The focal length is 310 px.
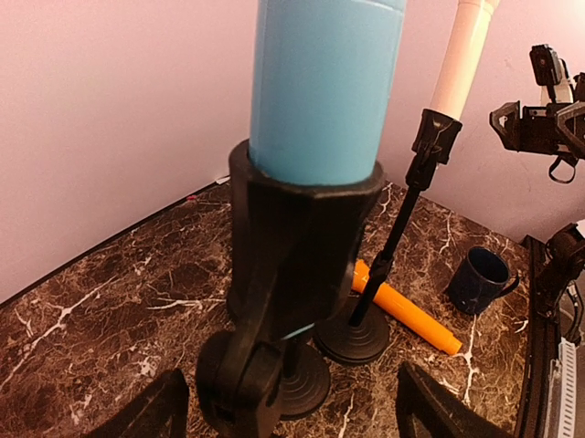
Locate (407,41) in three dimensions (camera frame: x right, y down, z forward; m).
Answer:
(0.310, -0.454, 0.665)

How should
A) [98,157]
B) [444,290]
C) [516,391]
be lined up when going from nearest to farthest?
[516,391] → [98,157] → [444,290]

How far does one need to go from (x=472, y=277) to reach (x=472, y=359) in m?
0.13

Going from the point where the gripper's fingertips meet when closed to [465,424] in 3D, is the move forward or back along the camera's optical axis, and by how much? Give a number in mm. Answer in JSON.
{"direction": "back", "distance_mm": 40}

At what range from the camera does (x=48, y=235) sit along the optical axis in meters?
0.42

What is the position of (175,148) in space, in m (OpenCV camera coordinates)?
(-0.215, -0.142, 0.583)

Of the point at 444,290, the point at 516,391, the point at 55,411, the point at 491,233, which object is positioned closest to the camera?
the point at 55,411

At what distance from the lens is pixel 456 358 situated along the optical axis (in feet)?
1.26

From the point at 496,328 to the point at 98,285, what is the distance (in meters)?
0.66

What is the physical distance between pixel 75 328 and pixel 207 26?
21.96 inches

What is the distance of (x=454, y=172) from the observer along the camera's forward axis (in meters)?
0.74

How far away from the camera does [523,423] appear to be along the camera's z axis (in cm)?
28.4

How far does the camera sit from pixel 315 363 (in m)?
0.36

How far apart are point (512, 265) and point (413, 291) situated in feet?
0.97

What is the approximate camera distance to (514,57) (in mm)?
523

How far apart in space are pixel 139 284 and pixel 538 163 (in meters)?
0.89

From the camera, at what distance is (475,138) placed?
67.0 cm

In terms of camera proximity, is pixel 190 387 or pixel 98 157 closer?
pixel 190 387

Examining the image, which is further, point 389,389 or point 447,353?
point 447,353

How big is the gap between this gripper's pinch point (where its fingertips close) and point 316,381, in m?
0.28

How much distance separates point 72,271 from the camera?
17.01 inches

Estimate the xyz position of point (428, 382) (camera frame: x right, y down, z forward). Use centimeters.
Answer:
(4.1, 4.6, 7.4)

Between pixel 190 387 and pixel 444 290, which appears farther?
pixel 444 290

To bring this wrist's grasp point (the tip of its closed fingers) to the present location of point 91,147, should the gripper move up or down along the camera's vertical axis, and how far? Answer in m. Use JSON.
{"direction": "up", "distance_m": 0.171}

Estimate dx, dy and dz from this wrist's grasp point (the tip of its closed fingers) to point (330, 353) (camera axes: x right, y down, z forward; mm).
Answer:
(56, 117, 283)

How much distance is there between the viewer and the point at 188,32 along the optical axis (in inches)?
18.71

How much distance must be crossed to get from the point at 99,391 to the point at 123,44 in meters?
0.49
